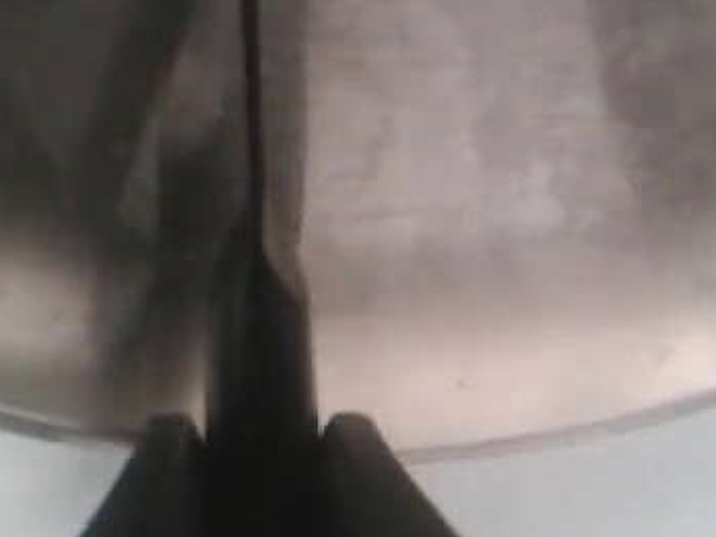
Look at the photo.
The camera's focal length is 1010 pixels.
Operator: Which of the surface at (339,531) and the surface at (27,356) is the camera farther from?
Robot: the surface at (27,356)
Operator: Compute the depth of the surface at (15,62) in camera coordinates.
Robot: 4.9 in
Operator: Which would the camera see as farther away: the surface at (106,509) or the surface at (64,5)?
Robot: the surface at (64,5)
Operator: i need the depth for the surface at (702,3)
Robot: 5.6 in
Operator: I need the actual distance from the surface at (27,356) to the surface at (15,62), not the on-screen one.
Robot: 1.6 in
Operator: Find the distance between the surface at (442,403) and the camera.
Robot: 6.1 in
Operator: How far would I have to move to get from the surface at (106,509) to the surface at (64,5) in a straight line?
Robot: 2.5 in
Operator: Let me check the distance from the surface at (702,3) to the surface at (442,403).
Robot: 2.6 in
